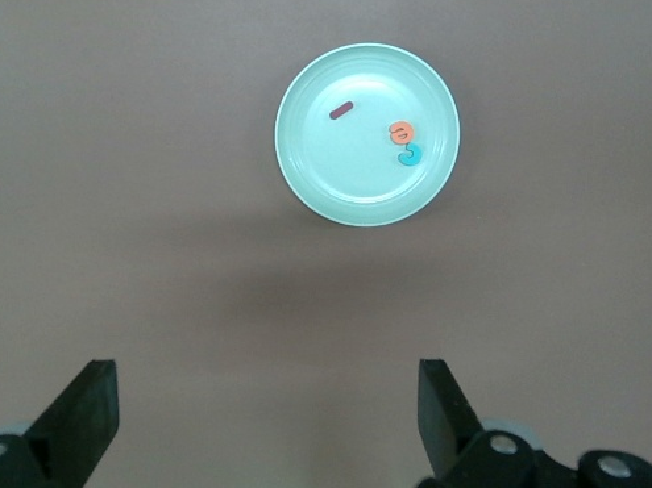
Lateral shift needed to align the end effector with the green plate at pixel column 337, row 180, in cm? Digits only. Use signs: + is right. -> 5.0
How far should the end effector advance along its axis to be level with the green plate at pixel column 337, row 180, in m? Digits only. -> 0.413
